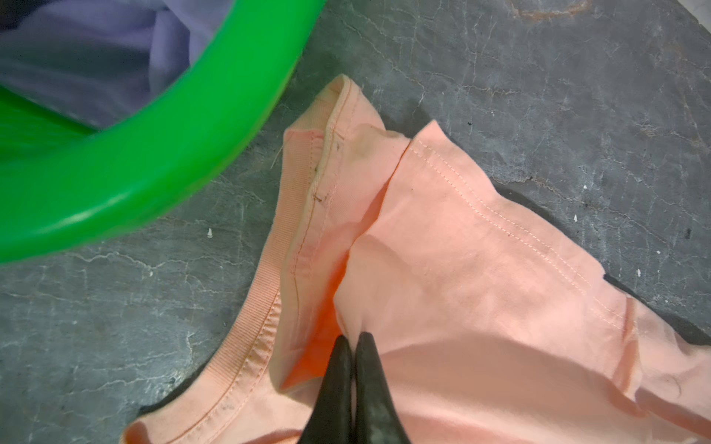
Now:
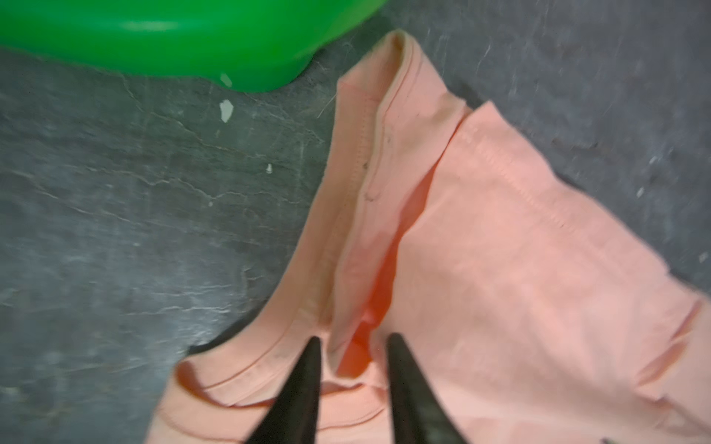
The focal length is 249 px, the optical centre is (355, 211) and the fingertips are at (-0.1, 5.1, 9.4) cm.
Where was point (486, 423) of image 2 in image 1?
out of view
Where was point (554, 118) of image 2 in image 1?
[490, 157]
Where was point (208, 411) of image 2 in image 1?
out of view
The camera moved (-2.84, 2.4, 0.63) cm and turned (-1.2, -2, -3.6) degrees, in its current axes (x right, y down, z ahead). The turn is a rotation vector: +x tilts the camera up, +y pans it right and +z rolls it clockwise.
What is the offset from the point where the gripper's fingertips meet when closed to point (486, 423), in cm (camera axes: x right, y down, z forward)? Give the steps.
Same point in image 1: out of view, so can't triangulate
Depth ~ 12.8 cm
Right of the camera ~ 6.8 cm
Down from the camera ~ 10.3 cm
From the fingertips = (right, down, depth) - fingertips = (6.8, 10.3, 12.8) - (-0.1, 5.1, 9.4) = (6.9, 5.2, 3.4) cm
If I closed now, would that point be between the fingertips? no
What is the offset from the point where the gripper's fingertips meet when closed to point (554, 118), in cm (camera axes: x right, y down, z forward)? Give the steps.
Same point in image 1: (490, 157)
Lens distortion: small
Without the rotation = (490, 157) rotated by (1.2, 2, 3.6) degrees = (506, 159)
Parallax in x = 506 - 554 = -48 px
Pixels from centre = 506 - 355 = 151 px
Depth = (focal length * move right - pixels from centre * move ahead) / parallax = (249 * (-2.84) - 151 * 0.63) / (-48) = (-707.16 - 95.13) / (-48) = -802.29 / (-48) = 16.7 cm
Right of the camera ~ 13.5 cm
Down from the camera ~ -5.8 cm
From the fingertips = (right, down, depth) - fingertips = (13.5, -5.8, 16.7) - (-0.1, 5.1, 9.4) = (13.6, -10.9, 7.3) cm
If I closed now, would that point be between the fingertips? no
